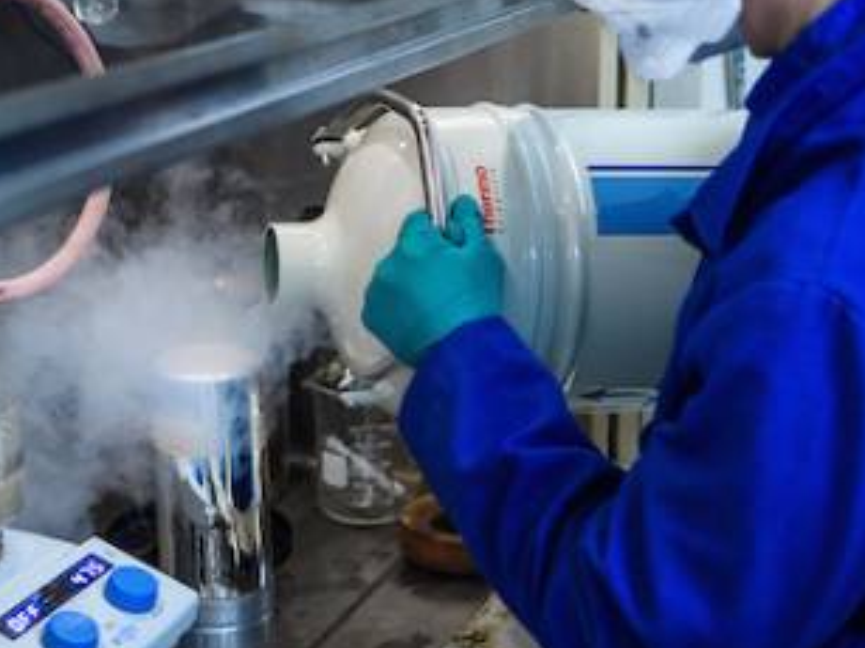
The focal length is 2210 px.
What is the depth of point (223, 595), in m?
1.789
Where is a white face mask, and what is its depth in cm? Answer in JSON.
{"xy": [660, 9], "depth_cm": 149.1}
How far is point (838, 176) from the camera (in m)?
1.337
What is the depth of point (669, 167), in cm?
170.6
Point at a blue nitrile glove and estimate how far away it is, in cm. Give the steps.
Position in the image: (435, 283)
Endpoints: (384, 342), (480, 209)
Size in pixels = √((480 - 384)² + (342 - 209)²) = 164 px
True size ≈ 11.5 cm
Depth = focal length · true size / size in pixels = 2210 · 11.5 / 164 = 155.0 cm
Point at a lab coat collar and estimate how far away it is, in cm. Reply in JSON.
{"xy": [835, 69], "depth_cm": 138.8}
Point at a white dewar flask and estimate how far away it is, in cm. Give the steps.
Position in the image: (531, 215)
Endpoints: (271, 226), (671, 226)
Size in pixels = 671 - 271 = 400 px
True size ≈ 30.2 cm
Depth = focal length · true size / size in pixels = 2210 · 30.2 / 400 = 166.9 cm
